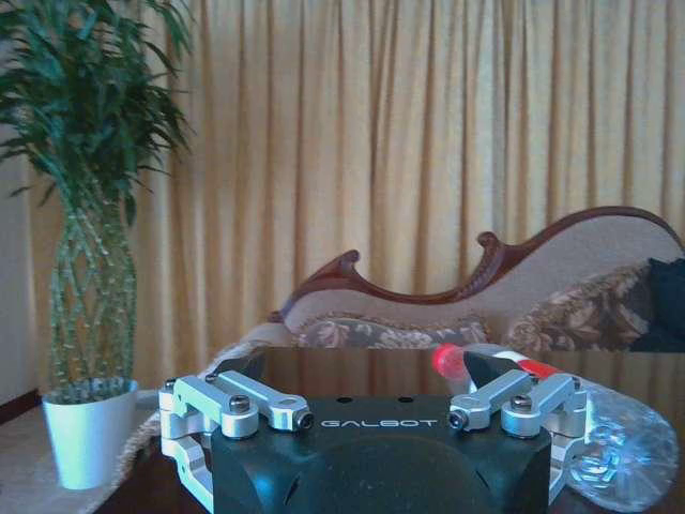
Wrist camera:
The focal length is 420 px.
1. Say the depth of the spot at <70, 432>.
1.568 meters.
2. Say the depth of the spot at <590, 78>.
2.203 meters.
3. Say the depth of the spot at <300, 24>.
2.217 meters.
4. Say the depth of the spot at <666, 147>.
2.193 meters.
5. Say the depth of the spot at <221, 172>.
2.277 meters.
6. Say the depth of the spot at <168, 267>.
2.292 meters.
